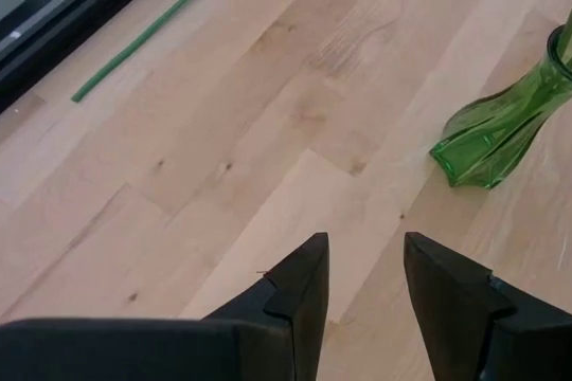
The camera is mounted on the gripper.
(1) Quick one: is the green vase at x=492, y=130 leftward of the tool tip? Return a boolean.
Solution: false
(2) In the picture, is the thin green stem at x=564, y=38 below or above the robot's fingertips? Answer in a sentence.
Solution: In the picture, the thin green stem at x=564, y=38 is above the robot's fingertips.
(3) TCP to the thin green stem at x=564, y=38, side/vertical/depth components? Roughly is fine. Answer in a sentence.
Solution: 99 mm right, 70 mm up and 82 mm forward to get there.
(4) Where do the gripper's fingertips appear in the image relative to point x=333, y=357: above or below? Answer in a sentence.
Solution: In the image, the gripper's fingertips are above point x=333, y=357.
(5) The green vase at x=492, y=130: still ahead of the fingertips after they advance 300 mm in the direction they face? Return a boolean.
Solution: false
